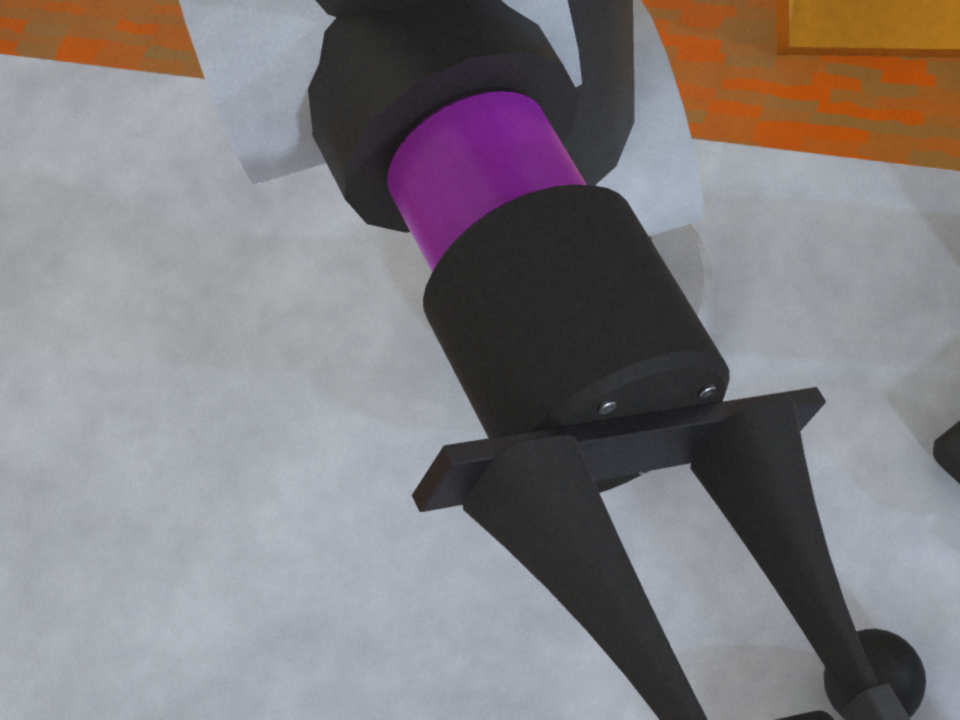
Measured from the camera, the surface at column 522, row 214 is 45.3 centimeters away.
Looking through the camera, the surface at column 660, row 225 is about 72.1 centimeters away.
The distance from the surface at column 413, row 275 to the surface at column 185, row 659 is 23.0 centimeters.
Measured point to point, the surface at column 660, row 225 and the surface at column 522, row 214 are 27.6 centimeters apart.
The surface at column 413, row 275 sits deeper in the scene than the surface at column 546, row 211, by 43.8 centimeters.
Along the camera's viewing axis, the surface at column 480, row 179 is 46.9 centimeters out.
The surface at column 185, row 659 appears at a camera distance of 80.4 centimeters.
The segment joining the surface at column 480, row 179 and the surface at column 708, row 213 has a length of 42.9 centimeters.
